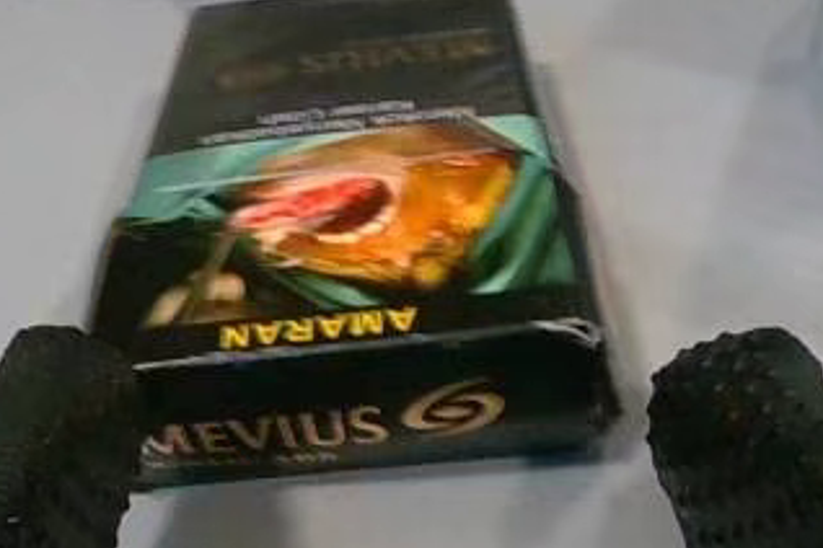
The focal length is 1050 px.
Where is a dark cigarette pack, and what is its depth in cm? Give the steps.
Position in the image: (348, 280)
Endpoints: (101, 264), (576, 201)
Span in the image = √((576 − 101)² + (264 − 201)²) = 479 px
Actual span ≈ 5.8 cm
Distance = focal length × actual span / span in the image = 1050 × 5.8 / 479 = 12.7 cm
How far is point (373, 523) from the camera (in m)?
0.118
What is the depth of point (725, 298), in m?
0.139
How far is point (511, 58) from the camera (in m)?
0.156
